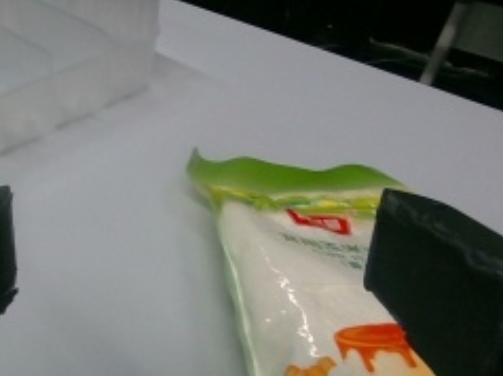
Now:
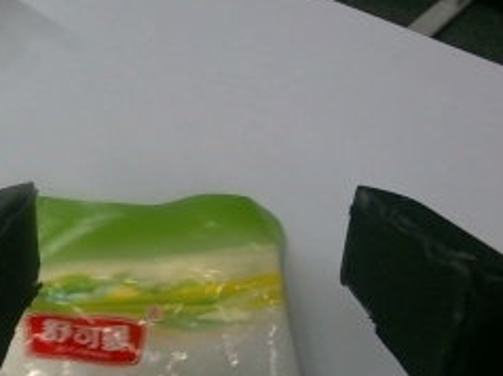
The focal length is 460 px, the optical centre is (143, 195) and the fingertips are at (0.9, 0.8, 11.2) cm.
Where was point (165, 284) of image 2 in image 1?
[351, 200]
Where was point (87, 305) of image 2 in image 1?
[309, 209]
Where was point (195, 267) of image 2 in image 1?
[364, 194]
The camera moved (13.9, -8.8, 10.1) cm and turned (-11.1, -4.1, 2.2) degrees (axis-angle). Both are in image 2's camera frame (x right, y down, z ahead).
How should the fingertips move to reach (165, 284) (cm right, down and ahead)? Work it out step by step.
Same point in image 1: (351, 200)
Lens distortion: small
With the camera's turn undone = (351, 200) rotated by (11.1, 4.1, -2.2) degrees = (395, 99)
Shift in x = 395 − 165 = 230 px
Pixels from centre = 395 − 143 = 252 px
Depth = (focal length × move right − pixels from centre × move ahead) / shift = (460 × 13.9 − 252 × 10.1) / 230 = (6394 − 2545.2) / 230 = 3848.8 / 230 = 16.7 cm
Right of the camera = (x − centre x) × depth / focal length = (165 − 143) × 16.7 / 460 = 0.8 cm
Down from the camera = (y − centre y) × depth / focal length = (284 − 195) × 16.7 / 460 = 3.2 cm
Offset = (right, down, depth) − fingertips = (0.8, 3.2, 16.7) − (0.9, 0.8, 11.2) = (-0.1, 2.4, 5.5) cm
Is that point where the fingertips would close? no
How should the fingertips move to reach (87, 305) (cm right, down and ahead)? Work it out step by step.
Same point in image 1: (309, 209)
Lens distortion: small
With the camera's turn undone = (309, 209) rotated by (11.1, 4.1, -2.2) degrees = (349, 111)
Shift in x = 349 − 87 = 262 px
Pixels from centre = 349 − 143 = 206 px
Depth = (focal length × move right − pixels from centre × move ahead) / shift = (460 × 13.9 − 206 × 10.1) / 262 = (6394 − 2080.6) / 262 = 4313.4 / 262 = 16.5 cm
Right of the camera = (x − centre x) × depth / focal length = (87 − 143) × 16.5 / 460 = -2.0 cm
Down from the camera = (y − centre y) × depth / focal length = (305 − 195) × 16.5 / 460 = 3.9 cm
Offset = (right, down, depth) − fingertips = (-2.0, 3.9, 16.5) − (0.9, 0.8, 11.2) = (-2.9, 3.1, 5.3) cm
Is that point where the fingertips would close? no
